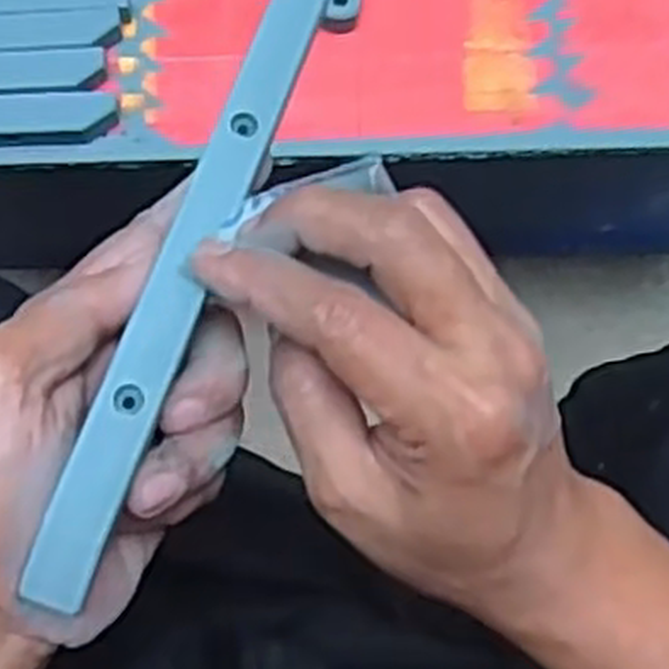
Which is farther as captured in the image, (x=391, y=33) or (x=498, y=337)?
(x=391, y=33)

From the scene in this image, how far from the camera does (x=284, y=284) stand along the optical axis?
0.908 feet

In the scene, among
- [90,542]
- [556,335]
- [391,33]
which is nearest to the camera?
[90,542]

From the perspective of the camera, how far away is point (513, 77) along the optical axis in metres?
0.540

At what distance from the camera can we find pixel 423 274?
0.897 feet

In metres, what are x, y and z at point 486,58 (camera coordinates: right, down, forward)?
(0.074, -0.134, 0.544)

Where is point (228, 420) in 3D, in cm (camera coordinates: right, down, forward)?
(-2.8, 2.3, 30.2)

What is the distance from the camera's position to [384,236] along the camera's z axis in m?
0.270

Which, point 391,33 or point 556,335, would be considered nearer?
point 391,33

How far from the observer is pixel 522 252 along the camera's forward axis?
0.823 m

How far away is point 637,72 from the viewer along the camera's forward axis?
1.764ft

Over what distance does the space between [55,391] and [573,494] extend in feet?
0.463

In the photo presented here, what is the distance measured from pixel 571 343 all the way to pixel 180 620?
477 millimetres

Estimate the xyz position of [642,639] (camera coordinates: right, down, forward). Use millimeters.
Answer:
(80, 80, 305)

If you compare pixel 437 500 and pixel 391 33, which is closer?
pixel 437 500

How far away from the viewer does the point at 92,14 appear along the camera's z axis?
0.536 meters

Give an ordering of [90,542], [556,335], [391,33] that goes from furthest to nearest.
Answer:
[556,335] → [391,33] → [90,542]

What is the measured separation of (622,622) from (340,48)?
326 mm

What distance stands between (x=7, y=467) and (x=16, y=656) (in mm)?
52

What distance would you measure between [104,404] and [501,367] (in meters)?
0.097

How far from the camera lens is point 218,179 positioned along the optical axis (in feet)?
1.000

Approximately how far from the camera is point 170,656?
1.317 ft

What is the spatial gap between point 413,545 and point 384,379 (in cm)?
4.9
